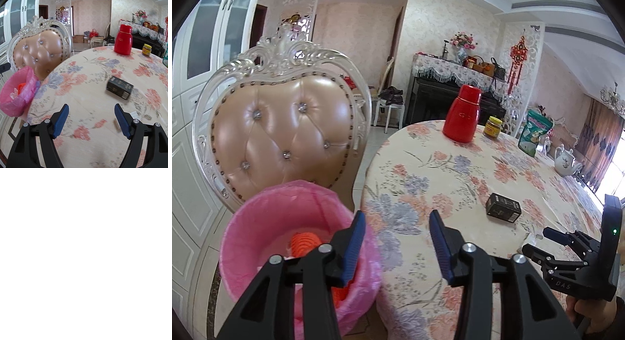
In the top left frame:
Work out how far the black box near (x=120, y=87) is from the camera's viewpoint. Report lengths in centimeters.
22.4cm from the camera.

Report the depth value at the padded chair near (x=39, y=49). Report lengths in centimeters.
Somewhere near 45.7cm.

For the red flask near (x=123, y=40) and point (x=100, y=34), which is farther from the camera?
Point (x=100, y=34) is the farther one.

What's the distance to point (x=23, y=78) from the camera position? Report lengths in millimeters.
The camera is 369mm from point (x=23, y=78).

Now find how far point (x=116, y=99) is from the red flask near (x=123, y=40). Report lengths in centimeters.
Just about 44.7cm.

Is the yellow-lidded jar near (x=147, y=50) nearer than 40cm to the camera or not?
no

